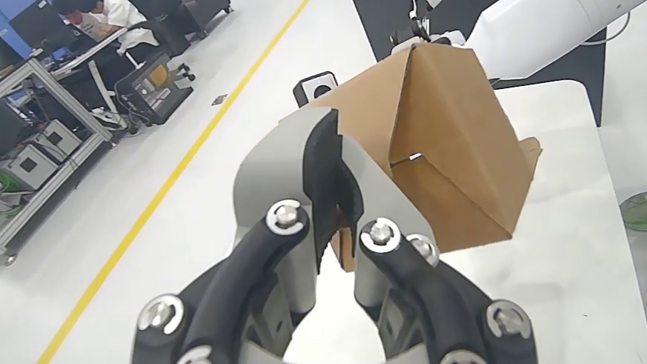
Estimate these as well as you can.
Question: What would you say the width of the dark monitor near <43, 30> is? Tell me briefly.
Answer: Looks like 1.2 ft.

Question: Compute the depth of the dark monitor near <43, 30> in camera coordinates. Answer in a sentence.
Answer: It's about 8.5 ft away.

